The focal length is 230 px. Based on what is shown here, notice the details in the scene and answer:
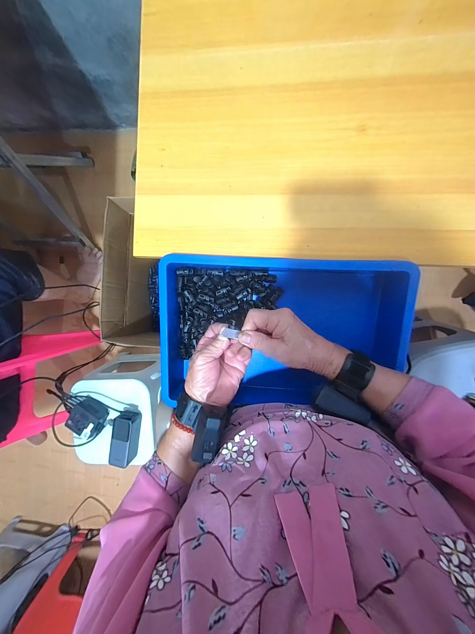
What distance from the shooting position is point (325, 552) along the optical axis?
0.172 meters

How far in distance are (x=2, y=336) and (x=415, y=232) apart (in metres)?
0.861

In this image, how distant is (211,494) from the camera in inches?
9.04

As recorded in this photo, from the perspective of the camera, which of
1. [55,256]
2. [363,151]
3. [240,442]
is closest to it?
[240,442]

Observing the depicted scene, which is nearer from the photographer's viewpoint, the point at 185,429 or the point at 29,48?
the point at 185,429

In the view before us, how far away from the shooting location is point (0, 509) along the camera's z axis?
1070 millimetres

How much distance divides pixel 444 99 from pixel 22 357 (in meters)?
0.997

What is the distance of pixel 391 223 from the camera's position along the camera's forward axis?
31.2 cm

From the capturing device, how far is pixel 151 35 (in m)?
0.344

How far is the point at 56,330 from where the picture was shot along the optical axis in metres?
0.967

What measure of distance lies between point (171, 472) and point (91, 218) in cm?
101.8

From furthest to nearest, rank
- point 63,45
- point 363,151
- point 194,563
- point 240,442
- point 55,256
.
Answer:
1. point 55,256
2. point 63,45
3. point 363,151
4. point 240,442
5. point 194,563

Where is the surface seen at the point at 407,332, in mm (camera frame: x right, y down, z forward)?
(242, 22, 320)

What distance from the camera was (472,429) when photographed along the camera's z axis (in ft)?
0.815

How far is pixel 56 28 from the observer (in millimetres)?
561

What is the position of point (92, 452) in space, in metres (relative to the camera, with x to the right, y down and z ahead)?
(-0.448, 0.419, 0.696)

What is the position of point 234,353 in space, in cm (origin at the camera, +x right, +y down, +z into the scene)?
(-0.4, 5.3, 33.0)

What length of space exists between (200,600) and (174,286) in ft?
1.117

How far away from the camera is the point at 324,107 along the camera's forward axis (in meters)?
0.317

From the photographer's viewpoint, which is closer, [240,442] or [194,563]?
[194,563]

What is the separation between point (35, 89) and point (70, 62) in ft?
0.718

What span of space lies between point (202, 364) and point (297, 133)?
0.353 meters

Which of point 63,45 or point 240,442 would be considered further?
point 63,45
